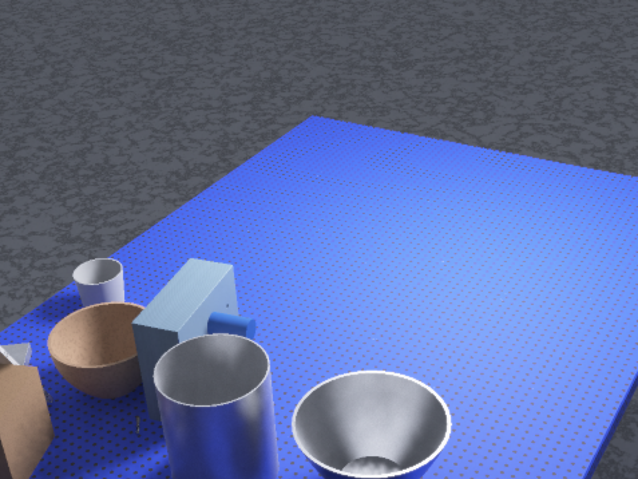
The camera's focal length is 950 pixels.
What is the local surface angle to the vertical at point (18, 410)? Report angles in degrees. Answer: 0°
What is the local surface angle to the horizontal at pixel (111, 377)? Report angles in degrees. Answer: 78°
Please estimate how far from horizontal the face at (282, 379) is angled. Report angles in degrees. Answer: 0°
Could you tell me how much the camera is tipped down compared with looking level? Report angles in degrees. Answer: 30°
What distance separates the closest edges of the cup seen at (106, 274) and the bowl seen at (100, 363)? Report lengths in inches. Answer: 3.3 in
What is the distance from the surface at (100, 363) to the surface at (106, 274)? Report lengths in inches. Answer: 7.3 in
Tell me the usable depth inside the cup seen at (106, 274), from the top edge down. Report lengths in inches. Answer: 2.1 in
